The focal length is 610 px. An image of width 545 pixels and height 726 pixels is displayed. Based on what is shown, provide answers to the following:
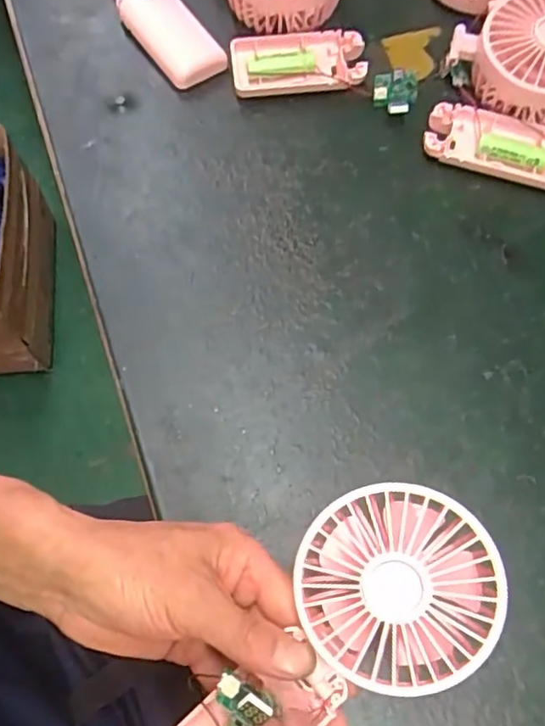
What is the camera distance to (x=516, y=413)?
37.3 centimetres

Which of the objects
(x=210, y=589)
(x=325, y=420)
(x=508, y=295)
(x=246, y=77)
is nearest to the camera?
(x=210, y=589)

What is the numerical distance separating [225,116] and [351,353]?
0.203m

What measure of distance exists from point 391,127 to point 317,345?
0.574ft

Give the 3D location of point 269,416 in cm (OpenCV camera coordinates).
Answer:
(-0.2, 3.4, 37.1)

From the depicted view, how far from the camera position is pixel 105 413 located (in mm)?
1149

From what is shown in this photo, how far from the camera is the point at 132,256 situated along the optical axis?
41.8 cm

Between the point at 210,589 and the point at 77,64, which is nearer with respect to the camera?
the point at 210,589

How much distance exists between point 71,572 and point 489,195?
360mm

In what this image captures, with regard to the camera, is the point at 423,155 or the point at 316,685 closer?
the point at 316,685

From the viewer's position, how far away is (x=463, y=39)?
0.458m

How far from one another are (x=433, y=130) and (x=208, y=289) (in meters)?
0.193

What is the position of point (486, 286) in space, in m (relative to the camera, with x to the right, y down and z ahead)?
(0.140, -0.048, 0.411)

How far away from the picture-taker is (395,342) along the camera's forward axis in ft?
1.287

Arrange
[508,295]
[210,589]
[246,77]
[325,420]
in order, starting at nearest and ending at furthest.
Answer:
[210,589]
[325,420]
[508,295]
[246,77]

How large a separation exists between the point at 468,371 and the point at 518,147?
0.552 ft

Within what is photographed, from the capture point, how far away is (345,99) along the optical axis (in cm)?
46.2

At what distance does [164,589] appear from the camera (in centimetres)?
25.7

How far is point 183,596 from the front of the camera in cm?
25.6

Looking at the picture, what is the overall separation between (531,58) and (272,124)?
176mm

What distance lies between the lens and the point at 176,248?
417mm

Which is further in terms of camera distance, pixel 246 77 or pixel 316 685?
pixel 246 77

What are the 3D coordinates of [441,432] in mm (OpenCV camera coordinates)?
(102, 43, 367)
